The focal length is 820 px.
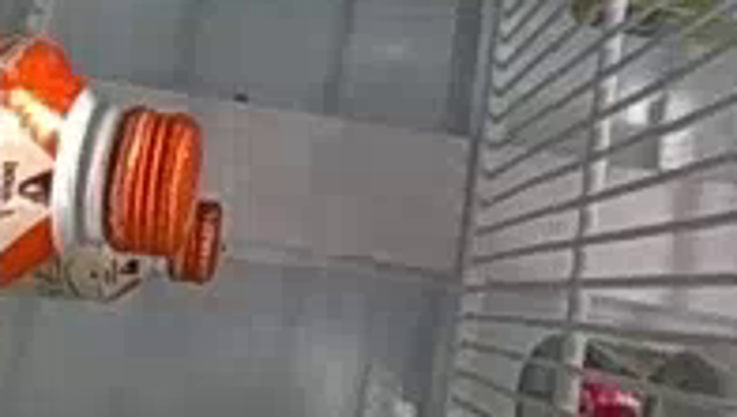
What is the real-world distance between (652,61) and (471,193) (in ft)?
0.506

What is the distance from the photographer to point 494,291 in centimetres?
46.2

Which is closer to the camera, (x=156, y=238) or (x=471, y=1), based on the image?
(x=156, y=238)

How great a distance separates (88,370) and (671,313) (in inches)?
14.30

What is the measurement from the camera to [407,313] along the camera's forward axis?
0.521 metres

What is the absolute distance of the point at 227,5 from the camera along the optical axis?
0.521 metres

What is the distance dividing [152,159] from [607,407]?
234 millimetres

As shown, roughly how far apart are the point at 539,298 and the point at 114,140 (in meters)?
0.365

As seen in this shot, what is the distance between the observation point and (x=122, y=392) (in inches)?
19.27

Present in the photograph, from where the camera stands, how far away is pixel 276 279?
51.0 centimetres

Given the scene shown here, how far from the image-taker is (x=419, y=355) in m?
0.519

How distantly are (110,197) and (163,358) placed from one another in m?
0.321

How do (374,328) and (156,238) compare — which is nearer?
(156,238)

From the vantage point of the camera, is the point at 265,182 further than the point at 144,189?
Yes

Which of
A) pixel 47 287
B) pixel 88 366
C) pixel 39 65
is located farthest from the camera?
pixel 88 366

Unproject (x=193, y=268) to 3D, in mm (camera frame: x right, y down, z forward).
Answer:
(-75, 26, 343)

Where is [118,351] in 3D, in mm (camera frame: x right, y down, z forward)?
(-155, 89, 491)

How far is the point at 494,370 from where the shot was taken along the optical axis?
0.502 m

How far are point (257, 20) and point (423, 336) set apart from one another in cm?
22.8

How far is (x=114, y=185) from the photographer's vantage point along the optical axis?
193 mm

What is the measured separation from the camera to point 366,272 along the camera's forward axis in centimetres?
50.2

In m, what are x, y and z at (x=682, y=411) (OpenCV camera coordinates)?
(0.092, 0.060, 0.252)

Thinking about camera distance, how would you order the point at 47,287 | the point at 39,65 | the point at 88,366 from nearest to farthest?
1. the point at 39,65
2. the point at 47,287
3. the point at 88,366
